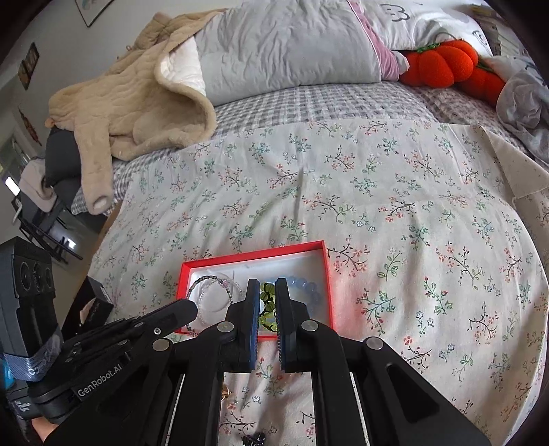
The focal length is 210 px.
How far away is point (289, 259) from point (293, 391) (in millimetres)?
149

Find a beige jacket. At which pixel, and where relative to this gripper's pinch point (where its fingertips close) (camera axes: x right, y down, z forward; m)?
(137, 100), offset (-0.586, -0.625, 0.539)

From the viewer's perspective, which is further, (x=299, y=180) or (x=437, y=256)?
(x=299, y=180)

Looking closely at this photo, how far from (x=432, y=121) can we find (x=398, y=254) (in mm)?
323

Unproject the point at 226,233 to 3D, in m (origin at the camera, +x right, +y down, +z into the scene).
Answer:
(-0.067, 0.002, 0.336)

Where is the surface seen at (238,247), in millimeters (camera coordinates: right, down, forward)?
(-43, 23, 309)

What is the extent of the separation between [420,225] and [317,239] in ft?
0.482

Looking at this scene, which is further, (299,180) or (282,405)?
(299,180)

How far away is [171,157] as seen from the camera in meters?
0.498

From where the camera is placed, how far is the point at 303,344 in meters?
0.074

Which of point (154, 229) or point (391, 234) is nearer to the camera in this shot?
point (391, 234)

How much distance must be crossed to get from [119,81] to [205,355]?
1156mm

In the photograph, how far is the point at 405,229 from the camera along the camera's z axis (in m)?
0.239

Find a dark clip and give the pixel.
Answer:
(254, 439)

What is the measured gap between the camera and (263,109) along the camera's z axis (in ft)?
1.650

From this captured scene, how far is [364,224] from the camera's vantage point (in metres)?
0.262

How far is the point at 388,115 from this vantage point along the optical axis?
340 mm

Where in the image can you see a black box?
(92, 302)

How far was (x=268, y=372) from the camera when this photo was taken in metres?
0.205

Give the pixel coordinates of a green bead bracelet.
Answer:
(266, 302)

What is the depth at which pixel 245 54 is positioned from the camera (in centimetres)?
49.4
